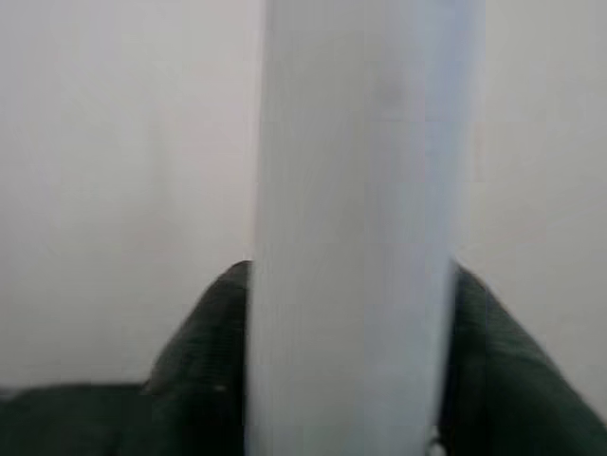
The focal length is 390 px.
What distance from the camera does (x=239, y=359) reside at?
2.35 inches

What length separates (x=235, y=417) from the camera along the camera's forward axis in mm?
58

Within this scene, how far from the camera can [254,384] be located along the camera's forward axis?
6.4cm

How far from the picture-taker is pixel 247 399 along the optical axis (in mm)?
63

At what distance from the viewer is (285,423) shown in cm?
6.1

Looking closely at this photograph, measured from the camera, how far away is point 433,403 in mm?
67

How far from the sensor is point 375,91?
3.11 inches
